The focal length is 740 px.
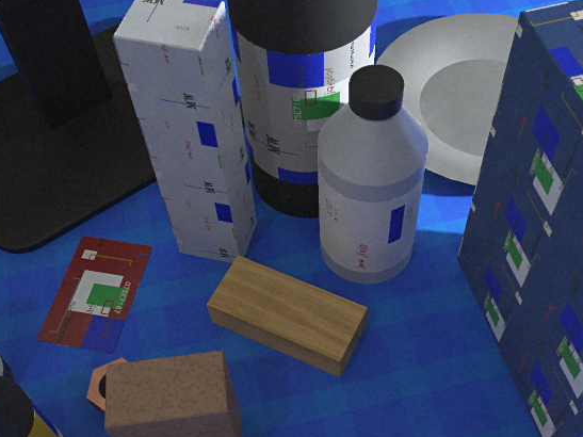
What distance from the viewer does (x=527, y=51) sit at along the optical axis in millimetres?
346

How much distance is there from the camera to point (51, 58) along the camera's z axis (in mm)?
550

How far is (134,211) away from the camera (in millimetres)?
554

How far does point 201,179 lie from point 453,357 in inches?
7.72

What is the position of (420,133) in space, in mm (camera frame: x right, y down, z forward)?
(75, -49, 431)

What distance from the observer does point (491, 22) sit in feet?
2.081

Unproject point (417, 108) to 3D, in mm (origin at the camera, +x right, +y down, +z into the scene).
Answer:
(101, -88, 596)

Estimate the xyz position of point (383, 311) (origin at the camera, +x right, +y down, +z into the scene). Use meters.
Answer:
(0.062, 0.063, 0.494)

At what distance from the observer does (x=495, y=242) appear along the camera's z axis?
17.25 inches

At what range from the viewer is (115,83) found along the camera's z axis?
62.0 cm

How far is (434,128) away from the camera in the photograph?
0.583 meters

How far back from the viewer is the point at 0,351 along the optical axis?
0.491 metres

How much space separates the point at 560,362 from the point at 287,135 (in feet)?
0.698

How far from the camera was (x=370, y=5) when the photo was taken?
417 millimetres
